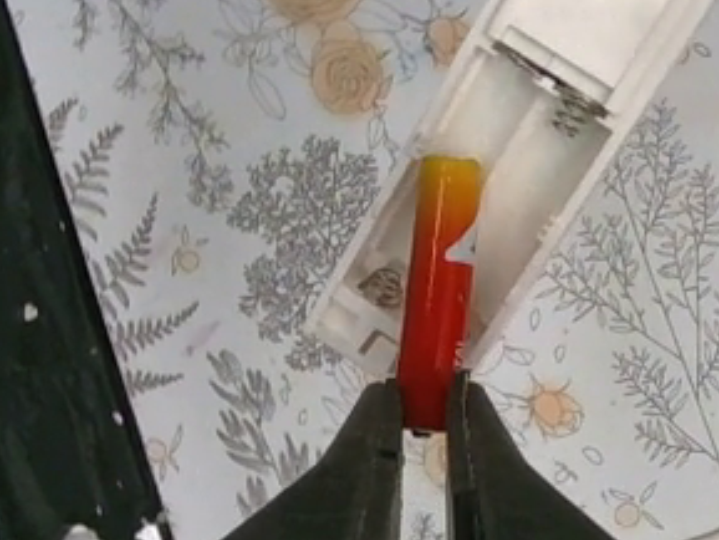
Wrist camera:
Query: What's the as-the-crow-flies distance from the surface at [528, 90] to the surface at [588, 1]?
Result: 0.017 m
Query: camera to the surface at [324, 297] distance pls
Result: 0.166 m
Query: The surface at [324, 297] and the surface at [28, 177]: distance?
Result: 0.250 m
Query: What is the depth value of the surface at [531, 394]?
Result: 0.356 m
